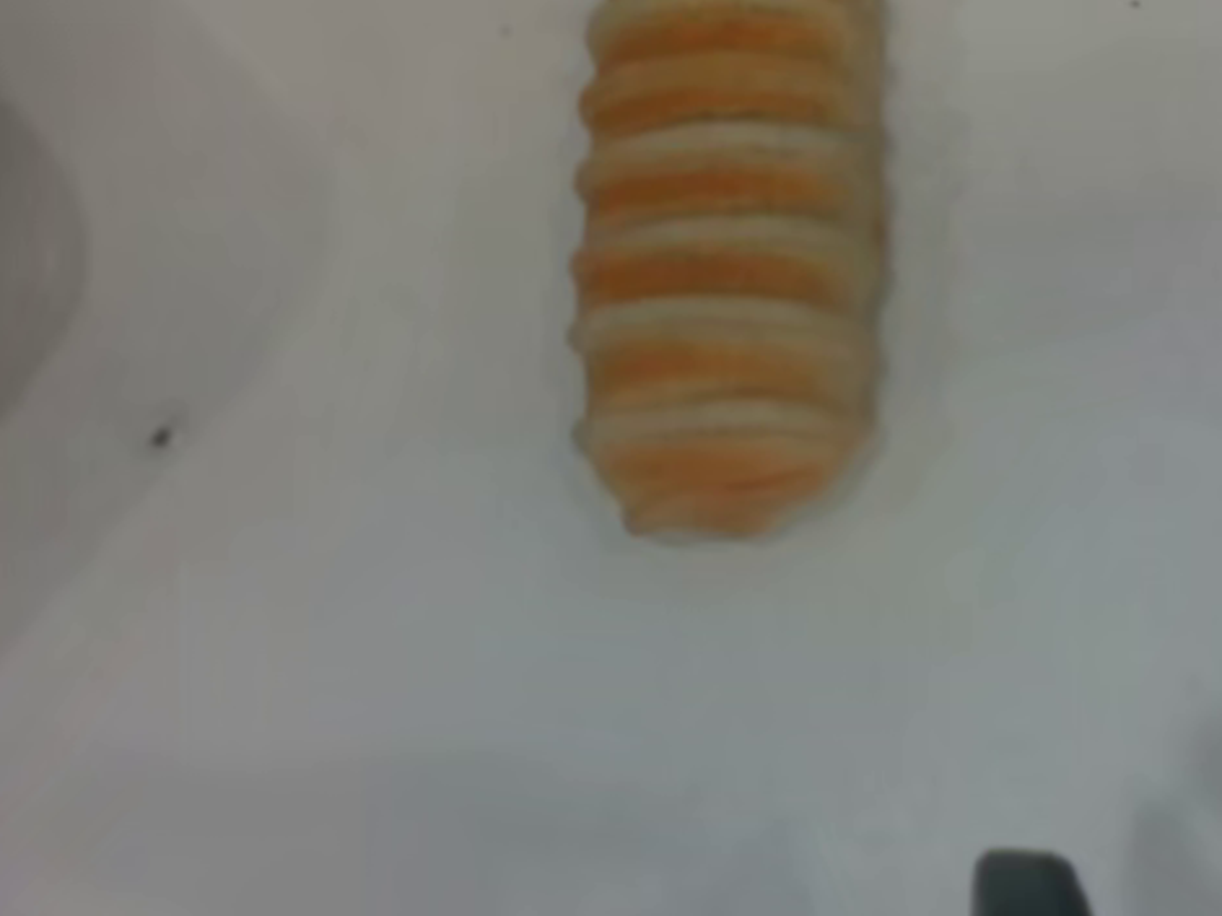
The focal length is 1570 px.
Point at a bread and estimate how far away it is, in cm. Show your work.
Location: (730, 232)
Edges: (582, 236), (888, 236)
Size in pixels = 888 - 582 = 306 px
True size ≈ 6.3 cm
Distance from the camera = focal length · true size / size in pixels = 1570 · 6.3 / 306 = 32.3 cm
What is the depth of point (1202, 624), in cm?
31.8
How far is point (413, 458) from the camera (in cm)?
35.7
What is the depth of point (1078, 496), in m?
0.33
